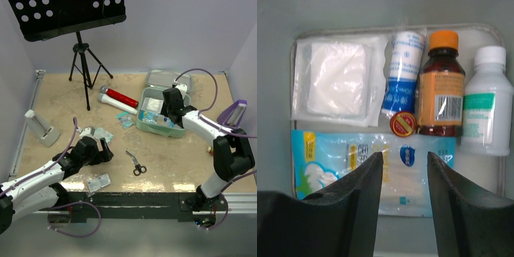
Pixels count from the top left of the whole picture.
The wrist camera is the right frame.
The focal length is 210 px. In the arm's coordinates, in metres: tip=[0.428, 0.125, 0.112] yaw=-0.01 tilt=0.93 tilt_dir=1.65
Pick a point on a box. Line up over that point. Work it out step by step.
Box: at (262, 32)
Going straight down, the gripper lands at: (412, 152)
Gap right in the image ≈ -0.129 m
Gap up in the image ≈ 0.108 m
Image right, in the arm's axes = (cos(yaw), sin(yaw)) = (cos(-0.01), sin(-0.01)) = (1.000, -0.010)
Image up, in the arm's axes = (-sin(yaw), cos(yaw)) = (0.010, 1.000)
Move = gap right * image right + gap up * image up = -0.129 * (1.000, -0.010) + 0.108 * (0.010, 1.000) = (-0.128, 0.109) m
Target = tip + move = (0.428, 0.125) + (-0.128, 0.109) = (0.300, 0.234) m
Length of the move = sqrt((-0.128)^2 + 0.109^2) = 0.168 m
Already lined up (within 0.02 m)? 0.168 >= 0.02, so no
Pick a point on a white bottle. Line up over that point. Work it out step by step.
White bottle: at (487, 105)
Going straight down, the gripper lands at: (412, 152)
Gap right in the image ≈ 0.069 m
Gap up in the image ≈ 0.043 m
Image right, in the arm's axes = (cos(yaw), sin(yaw)) = (cos(-0.01), sin(-0.01)) = (1.000, -0.010)
Image up, in the arm's axes = (-sin(yaw), cos(yaw)) = (0.010, 1.000)
Move = gap right * image right + gap up * image up = 0.069 * (1.000, -0.010) + 0.043 * (0.010, 1.000) = (0.069, 0.042) m
Target = tip + move = (0.428, 0.125) + (0.069, 0.042) = (0.497, 0.167) m
Length of the move = sqrt(0.069^2 + 0.042^2) = 0.081 m
Already lined up (within 0.02 m)? 0.081 >= 0.02, so no
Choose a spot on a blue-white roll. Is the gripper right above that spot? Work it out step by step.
Blue-white roll: at (404, 67)
Going straight down, the gripper lands at: (412, 152)
Gap right in the image ≈ -0.006 m
Gap up in the image ≈ 0.083 m
Image right, in the arm's axes = (cos(yaw), sin(yaw)) = (cos(-0.01), sin(-0.01)) = (1.000, -0.010)
Image up, in the arm's axes = (-sin(yaw), cos(yaw)) = (0.010, 1.000)
Move = gap right * image right + gap up * image up = -0.006 * (1.000, -0.010) + 0.083 * (0.010, 1.000) = (-0.005, 0.083) m
Target = tip + move = (0.428, 0.125) + (-0.005, 0.083) = (0.423, 0.208) m
Length of the move = sqrt((-0.005)^2 + 0.083^2) = 0.083 m
Lined up (within 0.02 m)? 0.083 >= 0.02, so no
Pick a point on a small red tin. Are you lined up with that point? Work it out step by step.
Small red tin: at (402, 124)
Going straight down, the gripper lands at: (412, 152)
Gap right in the image ≈ -0.008 m
Gap up in the image ≈ 0.027 m
Image right, in the arm's axes = (cos(yaw), sin(yaw)) = (cos(-0.01), sin(-0.01)) = (1.000, -0.010)
Image up, in the arm's axes = (-sin(yaw), cos(yaw)) = (0.010, 1.000)
Move = gap right * image right + gap up * image up = -0.008 * (1.000, -0.010) + 0.027 * (0.010, 1.000) = (-0.008, 0.027) m
Target = tip + move = (0.428, 0.125) + (-0.008, 0.027) = (0.420, 0.152) m
Length of the move = sqrt((-0.008)^2 + 0.027^2) = 0.028 m
Lined up (within 0.02 m)? 0.028 >= 0.02, so no
